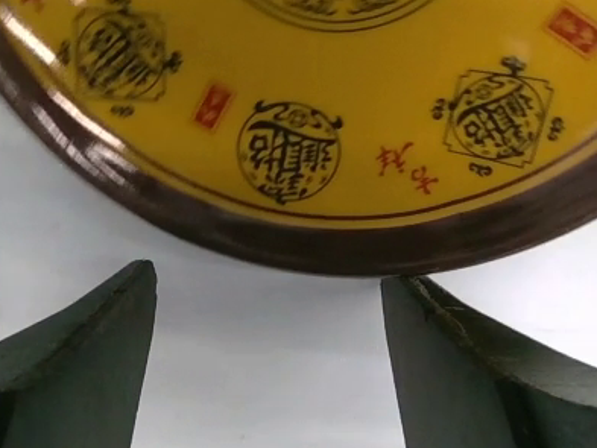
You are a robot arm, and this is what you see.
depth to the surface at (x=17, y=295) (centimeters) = 16
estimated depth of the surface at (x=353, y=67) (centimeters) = 11
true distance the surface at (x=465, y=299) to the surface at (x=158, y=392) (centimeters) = 10
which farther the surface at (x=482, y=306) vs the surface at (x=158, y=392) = surface at (x=158, y=392)
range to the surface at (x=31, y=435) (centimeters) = 7
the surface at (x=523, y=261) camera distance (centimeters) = 14
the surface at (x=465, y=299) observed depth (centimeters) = 15
